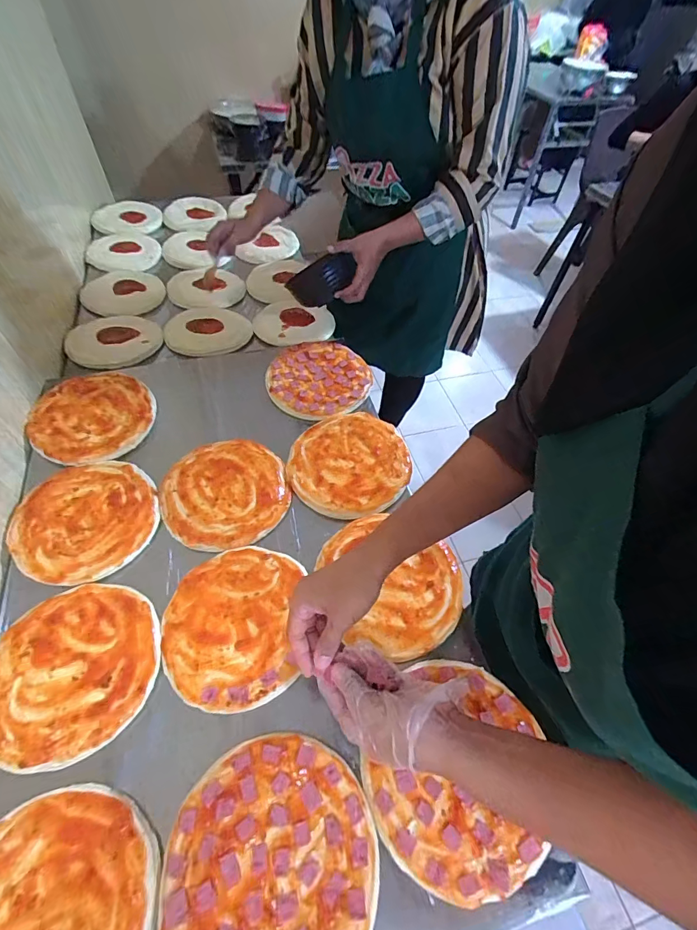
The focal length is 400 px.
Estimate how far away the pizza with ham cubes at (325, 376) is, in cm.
78.7
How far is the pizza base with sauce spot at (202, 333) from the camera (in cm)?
94.9
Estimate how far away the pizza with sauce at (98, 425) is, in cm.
69.9
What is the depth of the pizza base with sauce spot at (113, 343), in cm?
90.2
